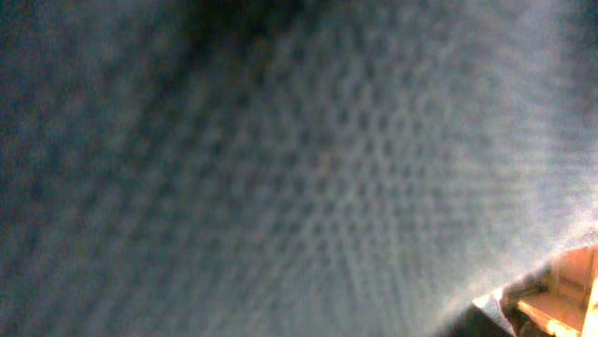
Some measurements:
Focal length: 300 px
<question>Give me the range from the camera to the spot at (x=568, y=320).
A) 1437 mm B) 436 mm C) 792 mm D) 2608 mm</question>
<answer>D</answer>
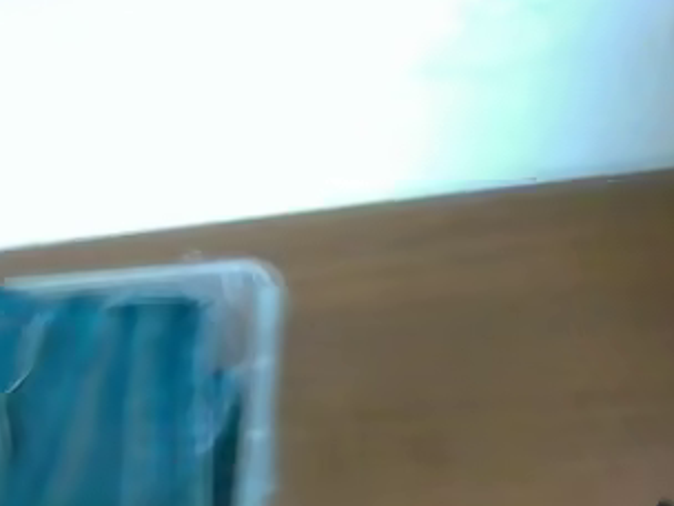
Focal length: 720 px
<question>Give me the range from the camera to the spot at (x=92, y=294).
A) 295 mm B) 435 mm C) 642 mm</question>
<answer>B</answer>
